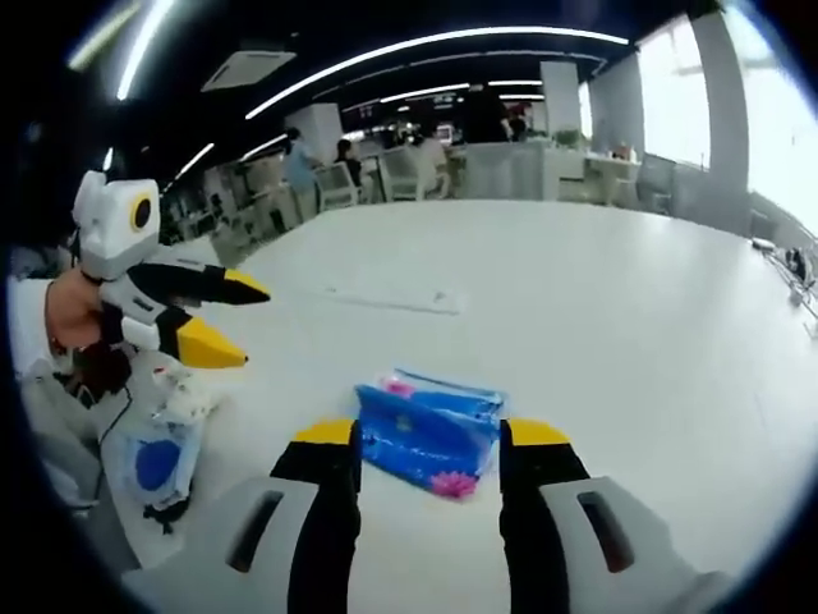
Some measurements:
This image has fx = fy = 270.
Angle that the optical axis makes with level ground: 34 deg
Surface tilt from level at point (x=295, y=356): 0 deg
